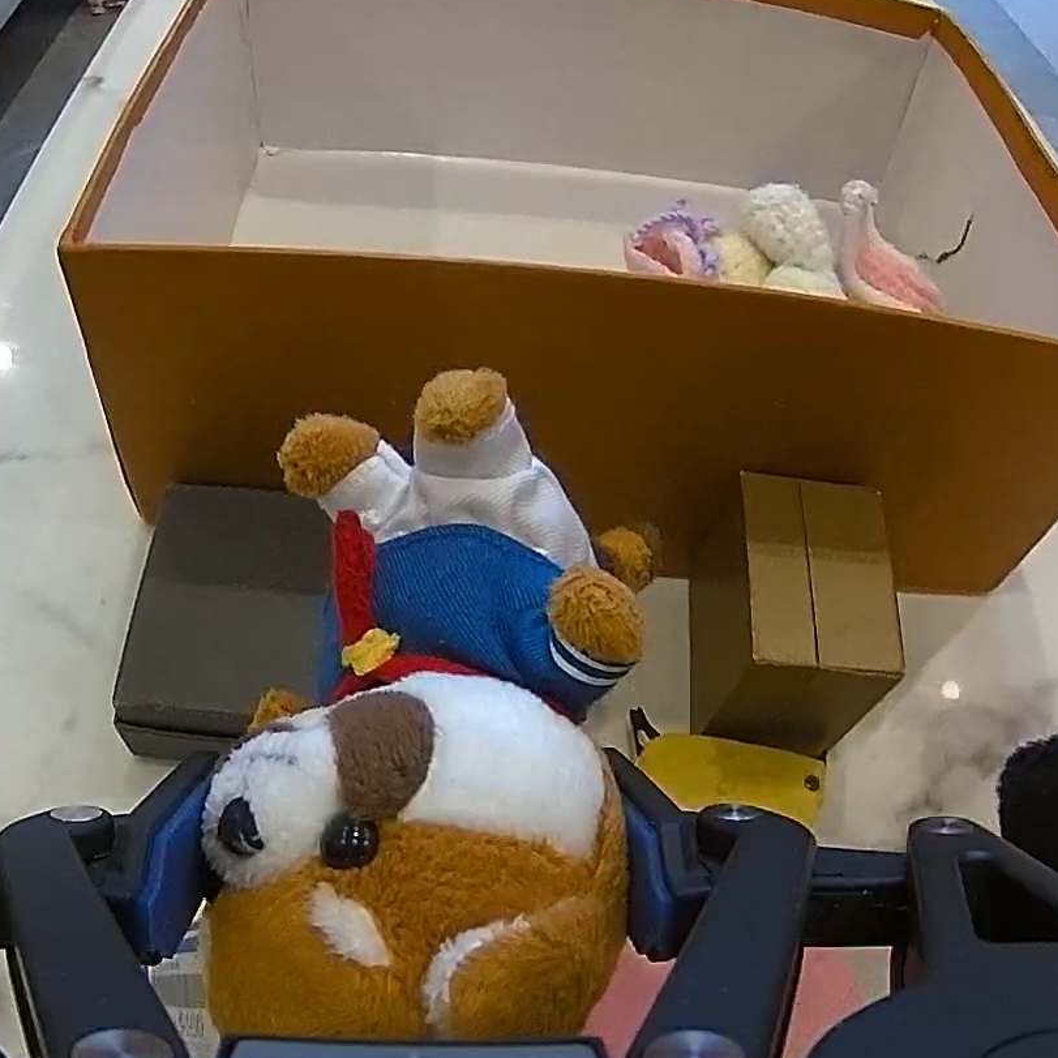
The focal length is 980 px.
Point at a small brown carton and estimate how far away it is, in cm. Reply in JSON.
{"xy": [804, 609], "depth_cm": 22.8}
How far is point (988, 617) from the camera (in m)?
0.29
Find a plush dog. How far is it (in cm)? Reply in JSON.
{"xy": [420, 842], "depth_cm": 10.3}
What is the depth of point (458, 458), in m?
0.14
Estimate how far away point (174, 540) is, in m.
0.27
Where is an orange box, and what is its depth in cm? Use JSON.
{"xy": [616, 398], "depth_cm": 23.6}
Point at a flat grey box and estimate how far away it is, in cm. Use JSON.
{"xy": [209, 609], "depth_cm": 25.4}
